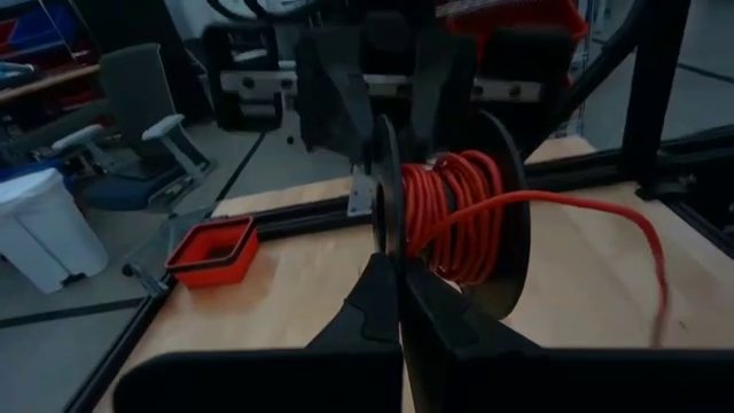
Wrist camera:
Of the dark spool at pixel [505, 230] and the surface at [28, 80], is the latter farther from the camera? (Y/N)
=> Y
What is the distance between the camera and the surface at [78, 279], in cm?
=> 216.2 cm
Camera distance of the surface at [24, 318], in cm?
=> 194.8 cm
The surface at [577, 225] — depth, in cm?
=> 49.7 cm
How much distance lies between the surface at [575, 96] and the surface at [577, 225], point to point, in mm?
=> 174 mm
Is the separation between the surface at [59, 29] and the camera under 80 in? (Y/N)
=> N
